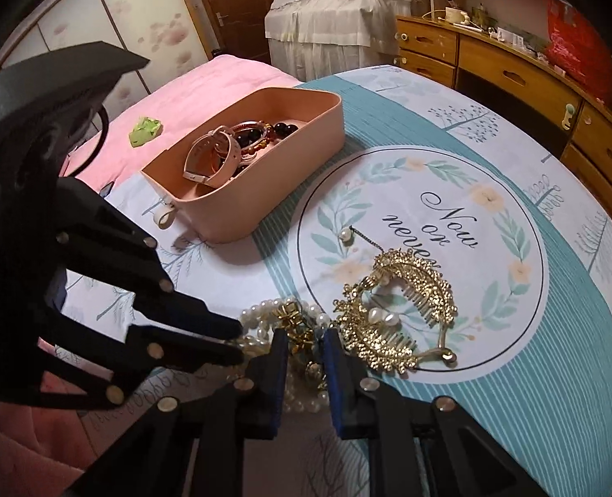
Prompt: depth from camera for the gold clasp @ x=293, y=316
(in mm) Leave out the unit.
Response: 133

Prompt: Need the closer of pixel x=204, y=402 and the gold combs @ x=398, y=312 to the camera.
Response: pixel x=204, y=402

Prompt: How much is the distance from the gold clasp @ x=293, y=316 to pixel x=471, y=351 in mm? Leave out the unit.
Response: 106

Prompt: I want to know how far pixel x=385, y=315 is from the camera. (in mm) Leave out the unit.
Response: 131

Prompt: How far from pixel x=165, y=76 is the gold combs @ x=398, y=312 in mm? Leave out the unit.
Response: 2851

